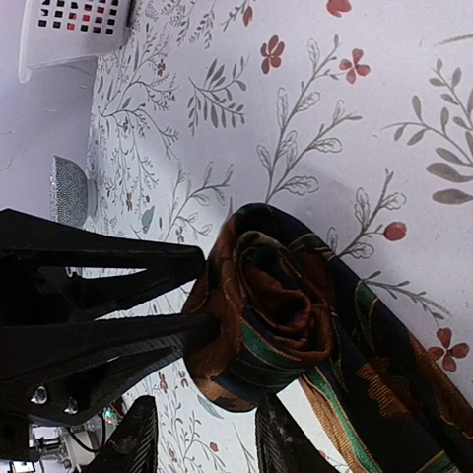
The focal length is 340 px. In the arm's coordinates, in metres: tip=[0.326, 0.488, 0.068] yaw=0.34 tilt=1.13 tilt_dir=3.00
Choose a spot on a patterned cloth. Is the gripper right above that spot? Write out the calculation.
Patterned cloth: pixel (297, 314)
Spot straight below the gripper: (232, 397)
Error right in the picture ≈ 0.009 m
Error up in the picture ≈ 0.026 m
Picture right, in the arm's axes = (cos(yaw), sin(yaw)) = (cos(0.34), sin(0.34)) = (0.943, 0.333)
Picture up, in the arm's axes = (-sin(yaw), cos(yaw)) = (-0.333, 0.943)
Move = error right * picture right + error up * picture up = 0.009 * (0.943, 0.333) + 0.026 * (-0.333, 0.943) = (0.000, 0.028) m
New position = tip + move = (0.326, 0.488) + (0.000, 0.028) = (0.326, 0.516) m
Distance to move = sqrt(0.000^2 + 0.028^2) = 0.028 m
Lined up (within 0.02 m)? 0.028 >= 0.02, so no
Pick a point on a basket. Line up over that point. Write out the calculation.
Basket: pixel (63, 32)
Spot straight below the gripper: (232, 397)
Error right in the picture ≈ -0.202 m
Error up in the picture ≈ 0.240 m
Picture right, in the arm's axes = (cos(yaw), sin(yaw)) = (cos(0.34), sin(0.34)) = (0.943, 0.333)
Picture up, in the arm's axes = (-sin(yaw), cos(yaw)) = (-0.333, 0.943)
Move = error right * picture right + error up * picture up = -0.202 * (0.943, 0.333) + 0.240 * (-0.333, 0.943) = (-0.270, 0.159) m
New position = tip + move = (0.326, 0.488) + (-0.270, 0.159) = (0.056, 0.647) m
Distance to move = sqrt((-0.270)^2 + 0.159^2) = 0.313 m
Lined up to begin with (within 0.02 m)? 0.313 >= 0.02, so no
